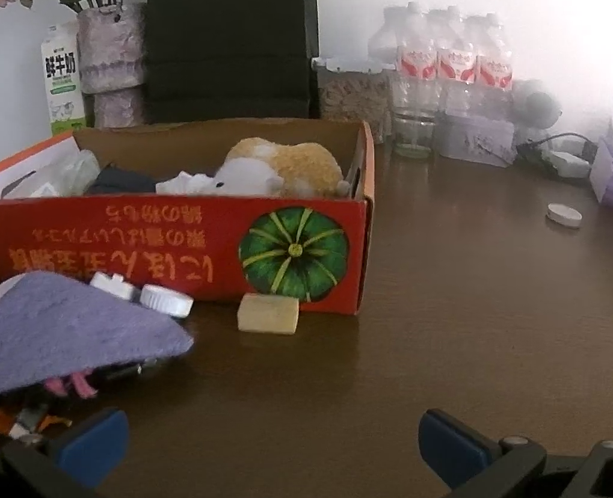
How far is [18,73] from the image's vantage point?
2.557 ft

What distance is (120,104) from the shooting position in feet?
2.245

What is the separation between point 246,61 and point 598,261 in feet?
1.722

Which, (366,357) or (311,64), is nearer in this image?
(366,357)

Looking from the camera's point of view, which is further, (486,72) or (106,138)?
(486,72)

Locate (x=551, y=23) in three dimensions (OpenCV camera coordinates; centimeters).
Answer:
(41.5, -39.3, 60.4)

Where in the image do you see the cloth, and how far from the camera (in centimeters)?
[64, 335], 19.0 centimeters

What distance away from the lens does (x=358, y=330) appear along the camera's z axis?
0.251 meters

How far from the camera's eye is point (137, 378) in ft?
0.688

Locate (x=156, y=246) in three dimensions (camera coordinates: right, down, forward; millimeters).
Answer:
(-86, -2, 250)

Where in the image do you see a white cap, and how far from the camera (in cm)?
(564,215), 41.3 cm

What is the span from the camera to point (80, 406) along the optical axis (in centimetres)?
18.5

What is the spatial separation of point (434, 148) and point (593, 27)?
1.323 feet

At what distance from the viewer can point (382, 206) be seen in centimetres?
42.6

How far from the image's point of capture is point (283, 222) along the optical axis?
23.5cm

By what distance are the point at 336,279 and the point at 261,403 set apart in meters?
0.083

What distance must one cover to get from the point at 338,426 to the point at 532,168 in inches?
21.90

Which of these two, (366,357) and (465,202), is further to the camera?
(465,202)

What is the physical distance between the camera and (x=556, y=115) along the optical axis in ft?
2.022
